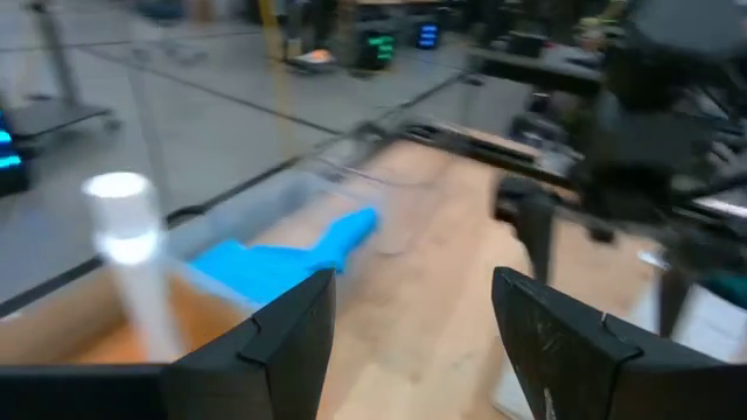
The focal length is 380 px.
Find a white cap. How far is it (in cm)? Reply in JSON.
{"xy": [118, 191], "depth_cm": 19.7}
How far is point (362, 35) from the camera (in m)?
4.881
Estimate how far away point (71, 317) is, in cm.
30.1
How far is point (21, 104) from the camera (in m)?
2.476
